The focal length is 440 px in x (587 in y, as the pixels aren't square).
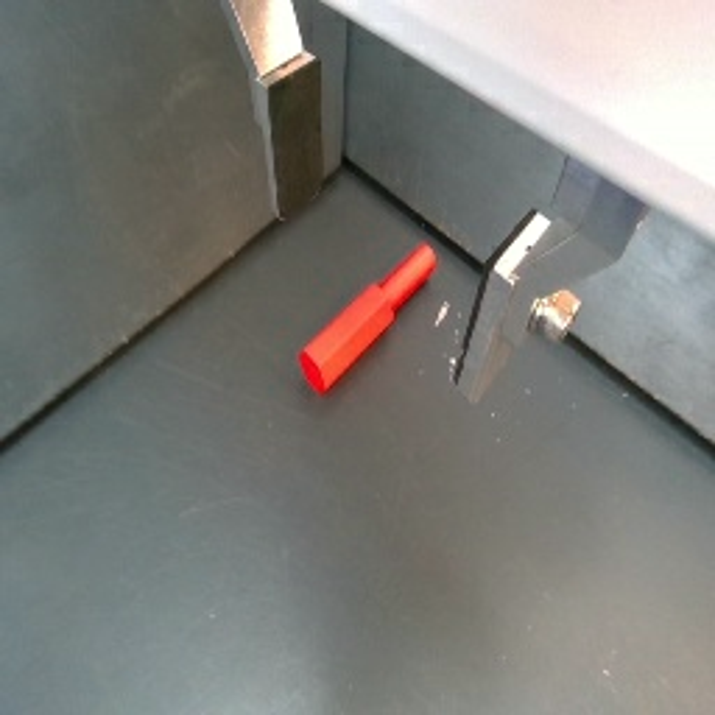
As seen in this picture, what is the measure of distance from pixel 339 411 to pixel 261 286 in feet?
0.28

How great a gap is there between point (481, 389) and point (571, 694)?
120mm

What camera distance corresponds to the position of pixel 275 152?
0.15 m

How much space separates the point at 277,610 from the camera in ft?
0.62

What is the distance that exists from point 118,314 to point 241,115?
0.395 ft

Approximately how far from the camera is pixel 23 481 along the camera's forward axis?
0.695 feet

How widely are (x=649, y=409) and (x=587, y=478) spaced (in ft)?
0.19

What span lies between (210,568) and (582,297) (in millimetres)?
234

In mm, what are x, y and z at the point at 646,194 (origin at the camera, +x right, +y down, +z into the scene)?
(44, -18, 64)

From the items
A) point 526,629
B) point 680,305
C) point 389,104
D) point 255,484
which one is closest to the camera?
point 526,629

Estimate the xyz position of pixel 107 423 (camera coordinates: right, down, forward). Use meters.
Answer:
(-0.127, 0.025, 0.229)

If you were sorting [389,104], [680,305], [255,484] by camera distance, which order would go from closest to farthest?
[255,484], [680,305], [389,104]

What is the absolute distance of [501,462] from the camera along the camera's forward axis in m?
0.23

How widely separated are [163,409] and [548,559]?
0.20 m

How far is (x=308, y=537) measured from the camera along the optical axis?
20.6 centimetres

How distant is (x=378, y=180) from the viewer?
0.32 meters

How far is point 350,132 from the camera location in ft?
1.08

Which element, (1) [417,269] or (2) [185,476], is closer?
(2) [185,476]

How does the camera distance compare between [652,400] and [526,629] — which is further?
[652,400]

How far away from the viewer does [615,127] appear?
0.06m

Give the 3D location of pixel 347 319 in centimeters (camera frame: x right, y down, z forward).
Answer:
(-0.1, -1.7, 24.2)

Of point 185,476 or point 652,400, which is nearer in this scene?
point 185,476

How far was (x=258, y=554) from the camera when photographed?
201 millimetres
